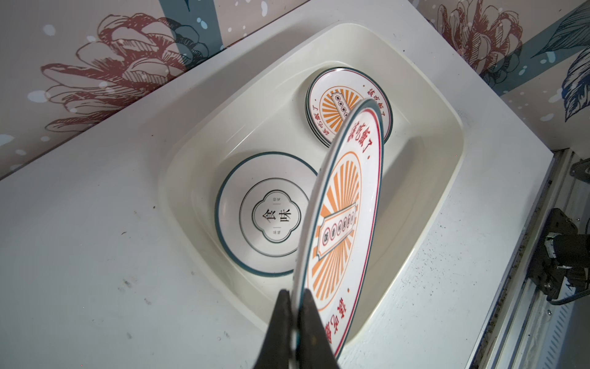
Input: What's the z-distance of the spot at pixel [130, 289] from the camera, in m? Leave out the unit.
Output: 0.286
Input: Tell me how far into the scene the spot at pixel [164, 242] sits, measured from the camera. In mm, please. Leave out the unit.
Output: 308
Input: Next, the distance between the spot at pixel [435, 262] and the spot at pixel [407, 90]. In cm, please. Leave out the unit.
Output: 32.0
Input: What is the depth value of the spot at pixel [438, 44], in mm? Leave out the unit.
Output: 565
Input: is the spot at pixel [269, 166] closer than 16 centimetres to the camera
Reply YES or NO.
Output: NO
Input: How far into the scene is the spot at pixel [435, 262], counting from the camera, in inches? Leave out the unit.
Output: 15.8
